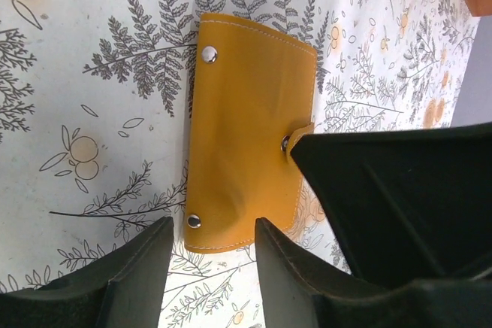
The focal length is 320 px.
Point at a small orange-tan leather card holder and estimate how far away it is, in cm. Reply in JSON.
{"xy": [256, 63], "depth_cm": 14.2}
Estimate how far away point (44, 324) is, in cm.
4.7
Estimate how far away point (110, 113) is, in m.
0.121
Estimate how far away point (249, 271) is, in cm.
20.5
